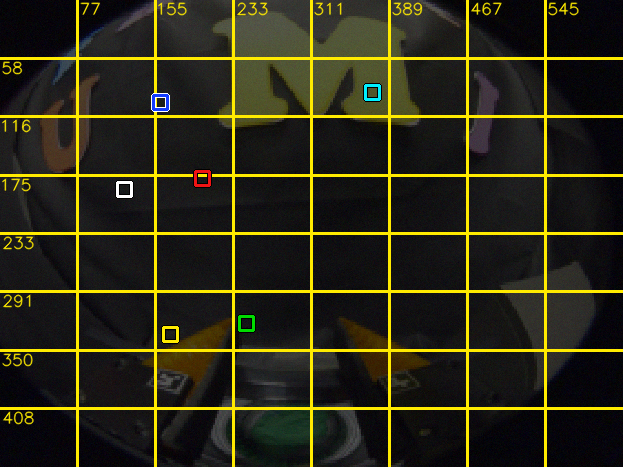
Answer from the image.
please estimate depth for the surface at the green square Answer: 67.5 centimetres.
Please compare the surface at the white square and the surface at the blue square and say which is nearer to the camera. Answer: The surface at the blue square.
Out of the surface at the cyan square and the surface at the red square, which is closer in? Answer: The surface at the cyan square.
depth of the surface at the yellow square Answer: 73.9 centimetres.
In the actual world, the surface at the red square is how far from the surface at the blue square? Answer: 20.7 centimetres.
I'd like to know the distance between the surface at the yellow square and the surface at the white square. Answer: 79.4 centimetres.
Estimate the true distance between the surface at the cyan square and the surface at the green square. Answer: 82.0 centimetres.
